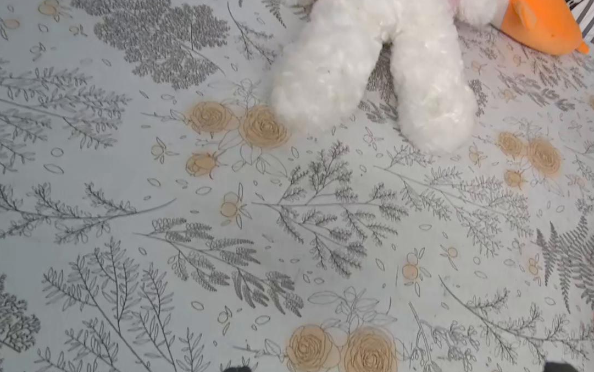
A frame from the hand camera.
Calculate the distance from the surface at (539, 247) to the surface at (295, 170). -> Going straight from the surface at (539, 247) to the surface at (295, 170) covers 8.7 inches.
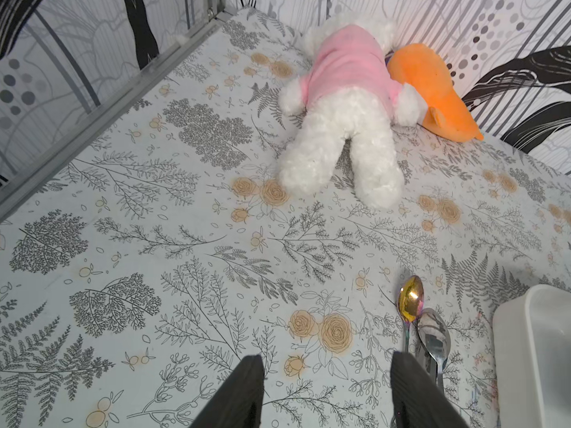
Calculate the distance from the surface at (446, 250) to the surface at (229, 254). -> Going straight from the surface at (446, 250) to the surface at (229, 254) covers 11.9 inches.
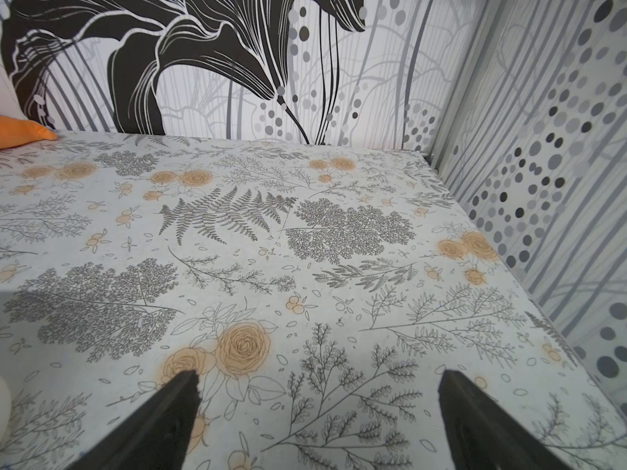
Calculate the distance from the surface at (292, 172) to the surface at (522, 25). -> Going straight from the surface at (292, 172) to the surface at (522, 25) covers 13.3 inches.
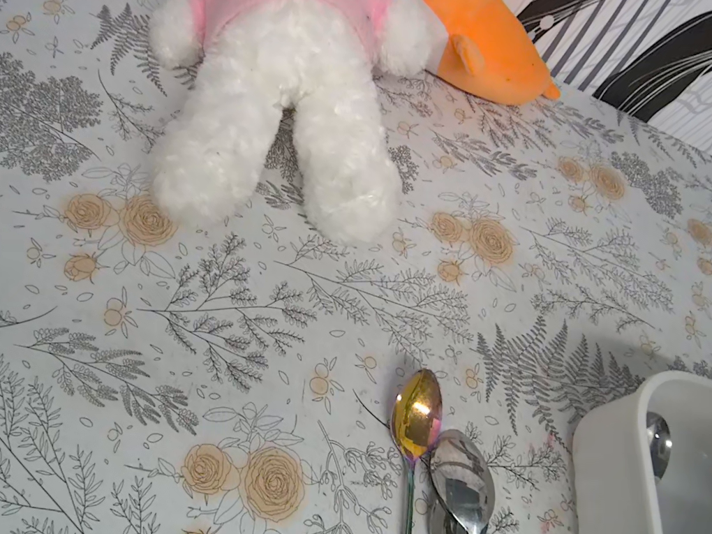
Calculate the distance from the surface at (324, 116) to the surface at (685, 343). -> Going straight from the surface at (324, 116) to the surface at (685, 343) covers 14.2 inches.
